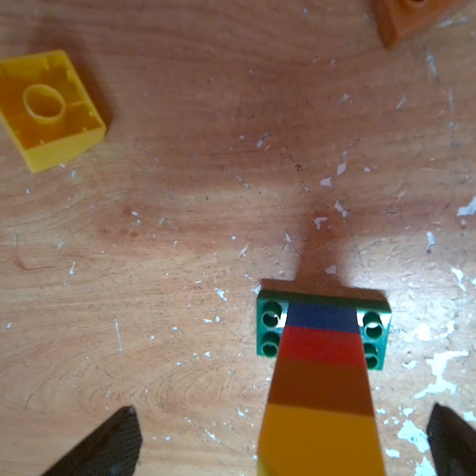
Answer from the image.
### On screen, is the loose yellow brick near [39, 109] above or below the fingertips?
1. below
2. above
2. above

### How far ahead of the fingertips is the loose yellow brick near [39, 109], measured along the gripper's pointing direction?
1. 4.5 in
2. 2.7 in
2. 2.7 in

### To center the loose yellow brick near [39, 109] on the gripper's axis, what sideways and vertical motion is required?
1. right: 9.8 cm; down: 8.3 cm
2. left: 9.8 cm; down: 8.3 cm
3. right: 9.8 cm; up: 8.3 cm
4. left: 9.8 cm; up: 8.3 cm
4. left: 9.8 cm; up: 8.3 cm

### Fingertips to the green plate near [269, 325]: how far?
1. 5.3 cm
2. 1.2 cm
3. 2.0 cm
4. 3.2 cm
1. 5.3 cm

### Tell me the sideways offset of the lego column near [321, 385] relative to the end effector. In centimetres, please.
Right: 1.3 cm.

